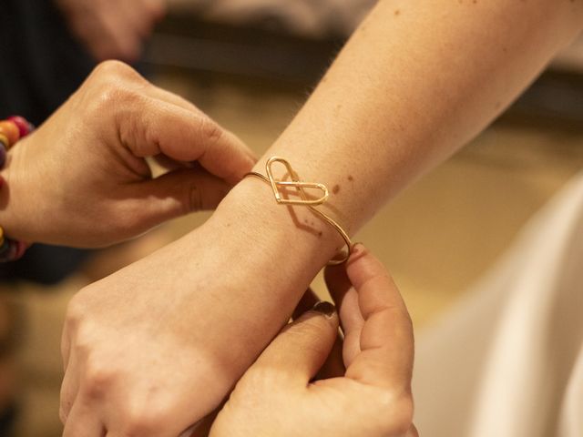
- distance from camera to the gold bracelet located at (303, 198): 16.5 inches
